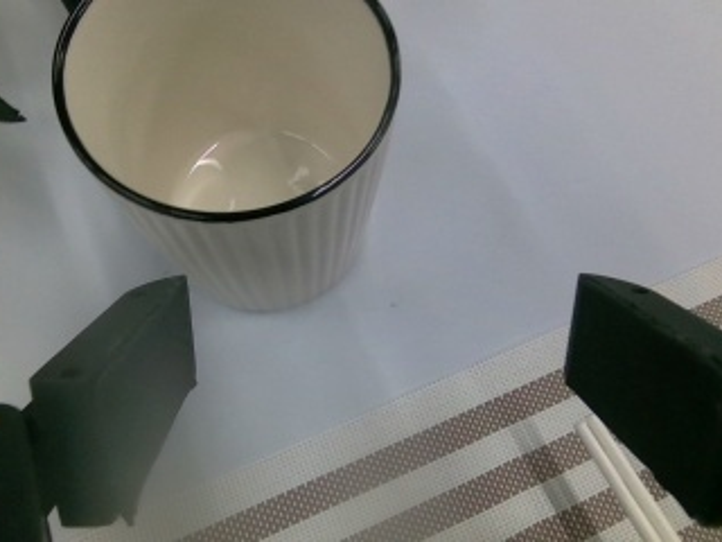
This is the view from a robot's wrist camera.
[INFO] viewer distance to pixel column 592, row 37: 26.0 cm
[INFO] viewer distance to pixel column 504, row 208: 22.4 cm
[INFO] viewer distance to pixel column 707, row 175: 23.8 cm
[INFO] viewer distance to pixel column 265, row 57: 17.7 cm
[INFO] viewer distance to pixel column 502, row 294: 21.1 cm
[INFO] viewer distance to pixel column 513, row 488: 18.6 cm
